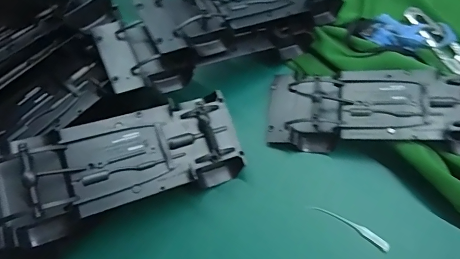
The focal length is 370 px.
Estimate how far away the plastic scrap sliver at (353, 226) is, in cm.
29.5
